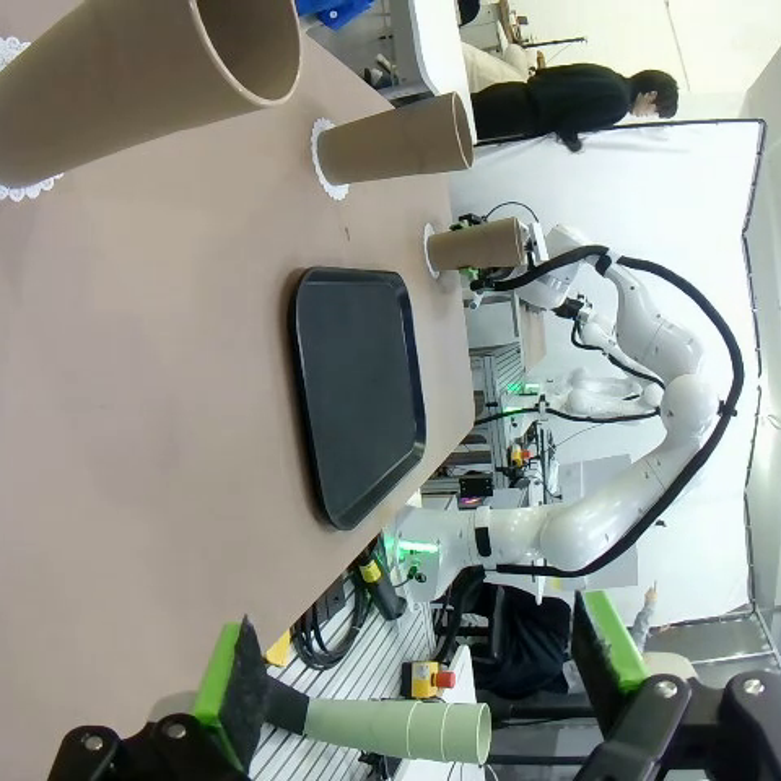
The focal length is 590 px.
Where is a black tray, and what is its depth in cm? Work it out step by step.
Pixel: (358, 383)
Edges: (344, 269), (374, 505)
Size in the image = sqrt((374 - 344)^2 + (505 - 269)^2) = 238 px
Physical size: about 26.0 cm
Depth = focal length * physical size / size in the image = 590 * 26.0 / 238 = 64.5 cm
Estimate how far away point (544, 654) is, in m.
3.001
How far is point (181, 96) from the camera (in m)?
0.182
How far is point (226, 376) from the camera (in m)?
0.425
